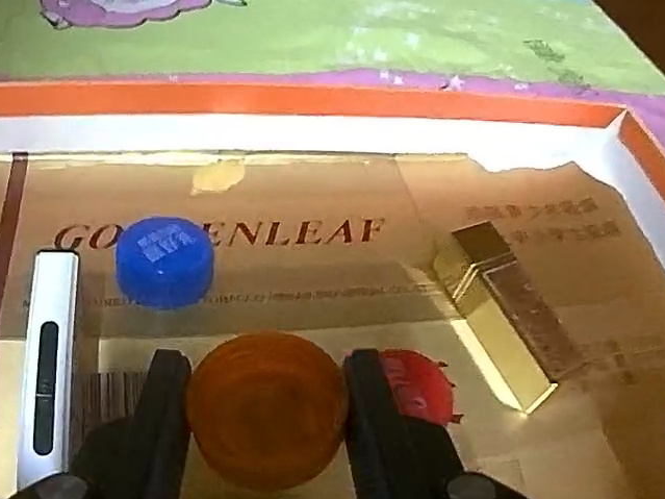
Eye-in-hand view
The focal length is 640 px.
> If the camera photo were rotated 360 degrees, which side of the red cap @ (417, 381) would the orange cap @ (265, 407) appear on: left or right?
left
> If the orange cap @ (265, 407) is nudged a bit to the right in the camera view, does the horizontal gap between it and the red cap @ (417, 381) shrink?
yes
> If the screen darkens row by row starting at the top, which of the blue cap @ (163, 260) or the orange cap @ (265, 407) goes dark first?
the blue cap
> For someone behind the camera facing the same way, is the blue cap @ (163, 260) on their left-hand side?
yes
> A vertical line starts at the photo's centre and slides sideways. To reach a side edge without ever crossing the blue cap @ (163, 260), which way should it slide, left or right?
right
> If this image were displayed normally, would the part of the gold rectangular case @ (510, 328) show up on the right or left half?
right
